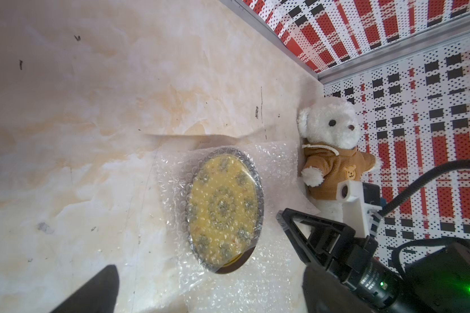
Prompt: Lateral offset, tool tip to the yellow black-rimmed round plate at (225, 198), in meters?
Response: 0.02 meters right

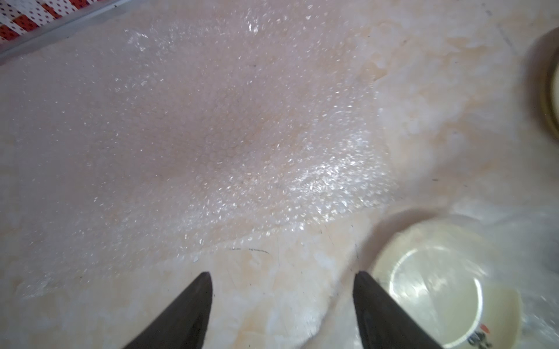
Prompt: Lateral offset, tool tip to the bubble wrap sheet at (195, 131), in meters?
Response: 0.11 meters left

